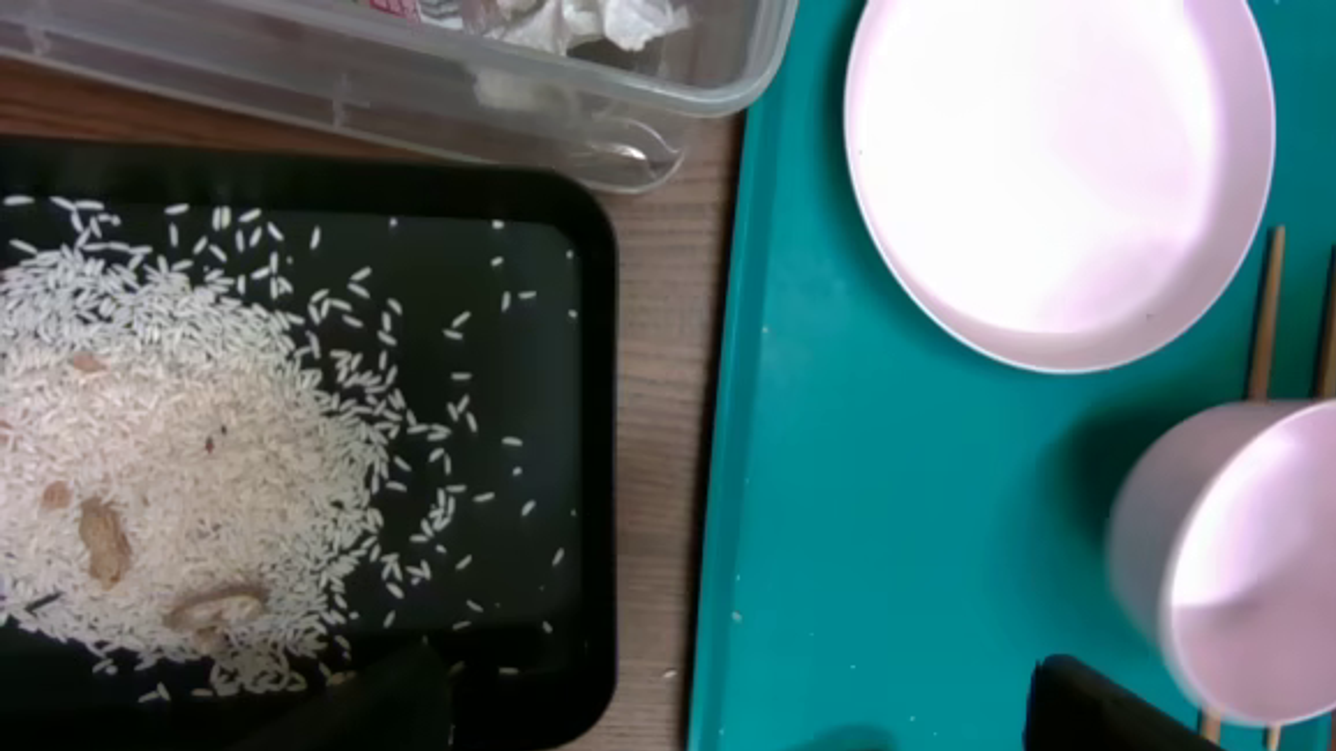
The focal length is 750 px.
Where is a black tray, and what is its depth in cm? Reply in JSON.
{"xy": [88, 740], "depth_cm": 24.2}
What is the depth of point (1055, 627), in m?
0.327
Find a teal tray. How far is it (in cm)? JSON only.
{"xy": [921, 465], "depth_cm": 30.6}
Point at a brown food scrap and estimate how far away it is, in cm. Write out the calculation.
Location: (100, 528)
Edge pixels: (93, 496), (116, 583)
Span in pixels = √((116 − 93)² + (583 − 496)²) = 90 px
Actual span ≈ 2.9 cm
Depth = focal length × actual span ÷ span in pixels = 750 × 2.9 ÷ 90 = 24.2 cm
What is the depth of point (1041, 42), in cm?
30.1
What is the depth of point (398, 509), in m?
0.261
